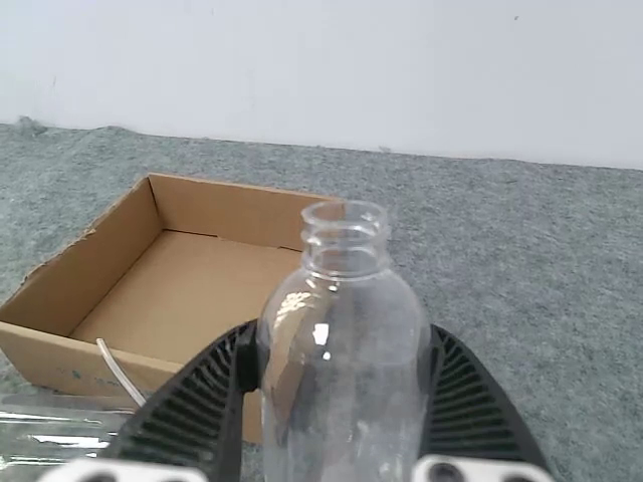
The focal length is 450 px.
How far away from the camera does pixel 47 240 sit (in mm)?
360

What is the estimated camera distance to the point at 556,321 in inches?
11.46

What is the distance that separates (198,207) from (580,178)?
1.119ft

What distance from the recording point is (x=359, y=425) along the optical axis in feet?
0.365

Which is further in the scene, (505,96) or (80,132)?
(80,132)

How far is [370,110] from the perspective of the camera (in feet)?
1.449

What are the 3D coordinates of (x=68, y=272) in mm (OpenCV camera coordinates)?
(-162, 19, 280)

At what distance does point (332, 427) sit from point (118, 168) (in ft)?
1.342

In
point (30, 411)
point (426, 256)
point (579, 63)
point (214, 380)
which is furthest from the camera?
point (579, 63)

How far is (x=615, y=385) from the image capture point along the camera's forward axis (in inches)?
10.09

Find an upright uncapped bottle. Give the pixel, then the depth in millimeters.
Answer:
(343, 332), 109 millimeters

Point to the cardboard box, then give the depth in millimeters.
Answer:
(110, 261), 312 millimeters

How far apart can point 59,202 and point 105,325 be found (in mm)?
170

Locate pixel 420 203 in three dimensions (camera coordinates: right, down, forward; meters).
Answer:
(0.077, -0.033, 0.394)

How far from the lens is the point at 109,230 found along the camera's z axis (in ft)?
1.010

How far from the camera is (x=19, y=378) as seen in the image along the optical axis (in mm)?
263

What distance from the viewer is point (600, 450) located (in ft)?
0.748

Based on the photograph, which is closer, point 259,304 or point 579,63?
point 259,304

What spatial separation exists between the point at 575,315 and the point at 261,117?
336mm
